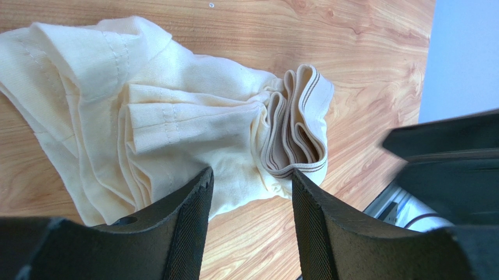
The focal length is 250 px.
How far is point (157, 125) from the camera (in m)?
0.10
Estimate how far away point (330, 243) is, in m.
0.07
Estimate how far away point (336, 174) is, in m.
0.29
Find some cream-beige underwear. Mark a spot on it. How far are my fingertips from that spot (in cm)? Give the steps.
Where the fingertips would meet: at (251, 174), depth ≈ 14.9 cm
Cream-beige underwear: at (176, 128), depth ≈ 10.4 cm
Forward = object depth − fingertip depth = 10.4 − 14.9 = -4.5 cm
Right of the fingertips ≈ -3.1 cm
Down from the fingertips ≈ -2.5 cm
Straight-line distance = √(forward² + right² + down²) = √((-4.5)² + (-3.1)² + (-2.5)²) = 6.0 cm
